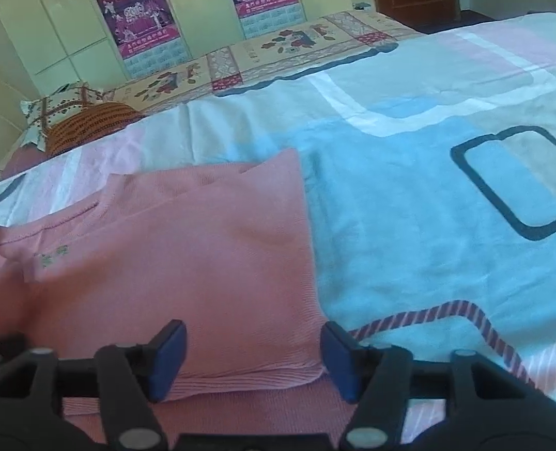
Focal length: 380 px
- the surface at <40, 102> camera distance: 1.437m.
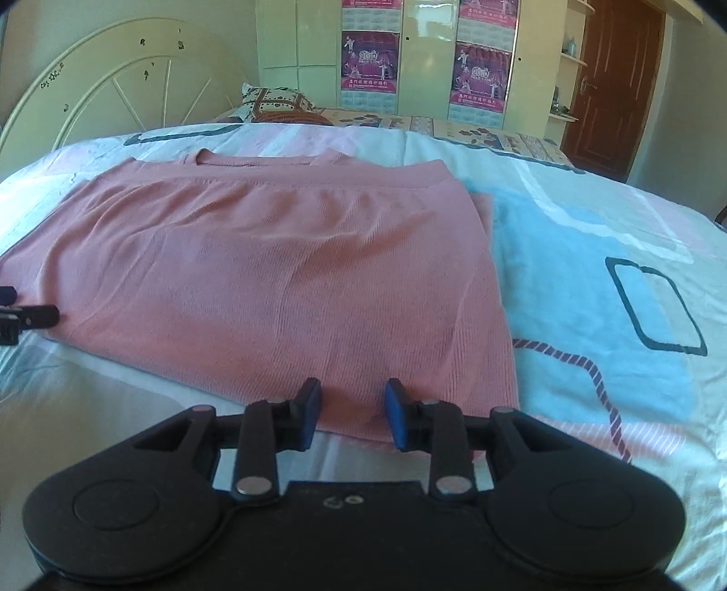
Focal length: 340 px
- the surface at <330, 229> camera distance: 0.246m.
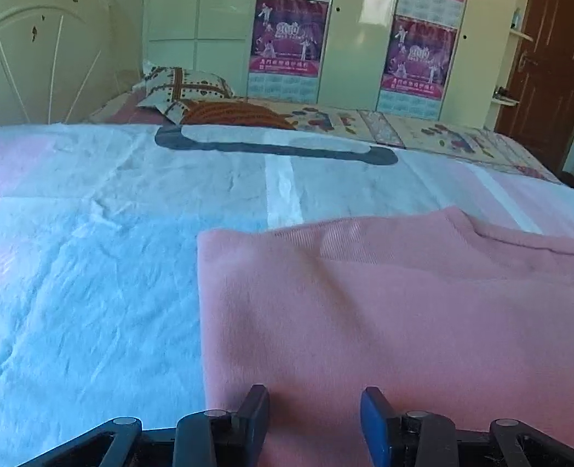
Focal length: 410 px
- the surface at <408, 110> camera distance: 2.289m.
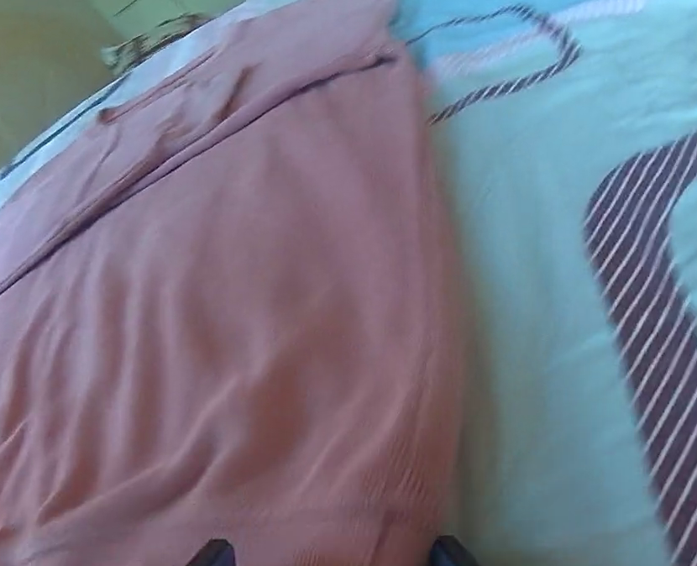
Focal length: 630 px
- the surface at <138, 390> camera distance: 0.259m.
